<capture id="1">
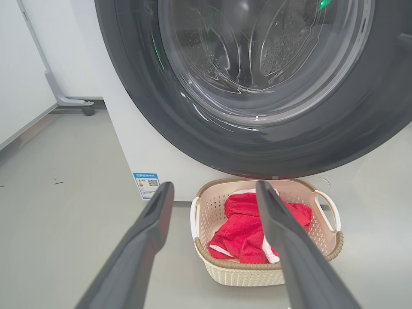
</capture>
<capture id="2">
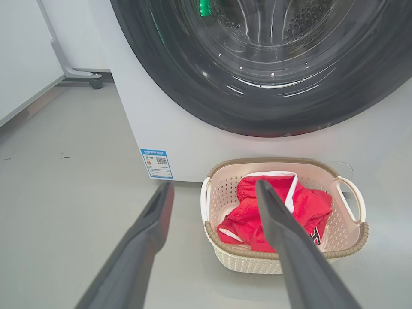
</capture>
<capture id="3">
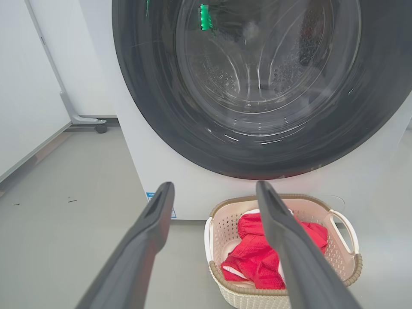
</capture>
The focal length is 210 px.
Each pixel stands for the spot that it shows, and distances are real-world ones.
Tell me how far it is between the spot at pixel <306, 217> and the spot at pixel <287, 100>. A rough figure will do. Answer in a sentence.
The straight-line distance between the spot at pixel <306, 217> and the spot at pixel <287, 100> is 25 cm.

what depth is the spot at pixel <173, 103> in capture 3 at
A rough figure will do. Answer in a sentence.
The estimated depth of the spot at pixel <173, 103> in capture 3 from the camera is 32 cm.

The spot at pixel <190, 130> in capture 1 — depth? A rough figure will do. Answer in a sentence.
The spot at pixel <190, 130> in capture 1 appears at a camera distance of 34 cm.

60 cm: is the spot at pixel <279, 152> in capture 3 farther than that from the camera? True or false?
false

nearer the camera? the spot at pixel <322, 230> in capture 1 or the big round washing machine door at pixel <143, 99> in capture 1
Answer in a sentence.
The spot at pixel <322, 230> in capture 1 and the big round washing machine door at pixel <143, 99> in capture 1 differ in depth, and the closer of them is the big round washing machine door at pixel <143, 99> in capture 1.

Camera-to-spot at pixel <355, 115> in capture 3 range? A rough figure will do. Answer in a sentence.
In camera coordinates, the spot at pixel <355, 115> in capture 3 has a depth of 31 cm.

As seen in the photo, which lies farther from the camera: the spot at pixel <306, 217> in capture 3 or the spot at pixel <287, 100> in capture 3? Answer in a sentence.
Between the spot at pixel <306, 217> in capture 3 and the spot at pixel <287, 100> in capture 3, the object deeper in the scene is the spot at pixel <306, 217> in capture 3.

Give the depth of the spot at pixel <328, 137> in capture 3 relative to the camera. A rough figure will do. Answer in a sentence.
From where the picture was taken, the spot at pixel <328, 137> in capture 3 is about 33 cm away.

